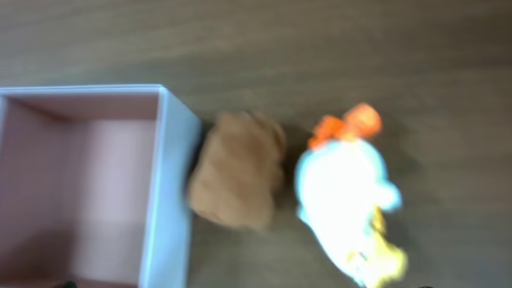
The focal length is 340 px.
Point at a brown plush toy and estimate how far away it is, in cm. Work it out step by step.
Position in the image: (238, 174)
Edges: (222, 225), (258, 115)
Apparent size = sqrt((258 - 222)^2 + (225 - 115)^2) = 116 px
True size: about 10.1 cm
Distance from the camera = focal length * true size / apparent size = 340 * 10.1 / 116 = 29.6 cm
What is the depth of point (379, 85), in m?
0.355
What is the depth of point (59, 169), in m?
0.407
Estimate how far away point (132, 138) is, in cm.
39.7
